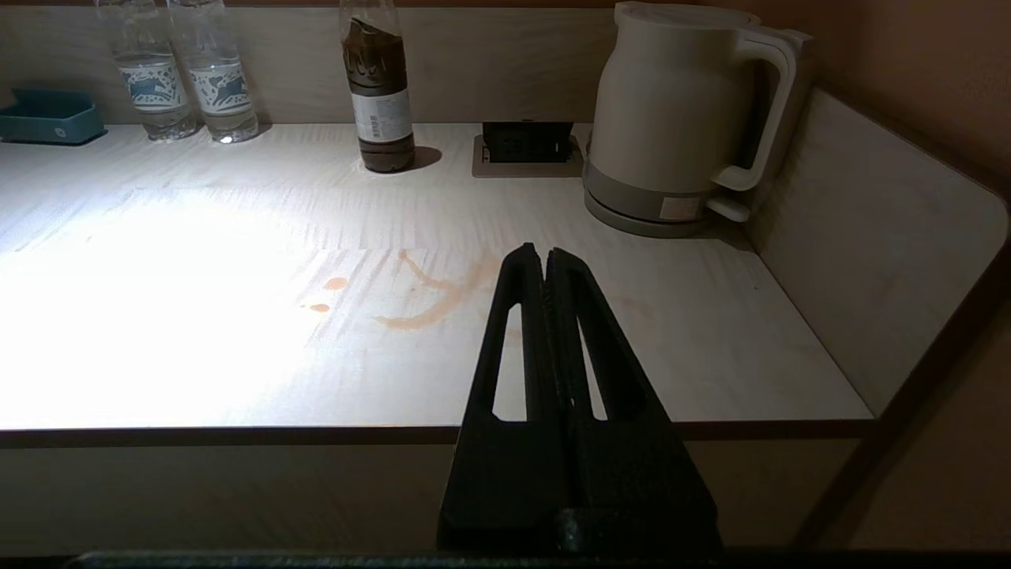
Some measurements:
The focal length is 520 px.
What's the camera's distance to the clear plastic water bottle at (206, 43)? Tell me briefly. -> Maybe 0.605 m.
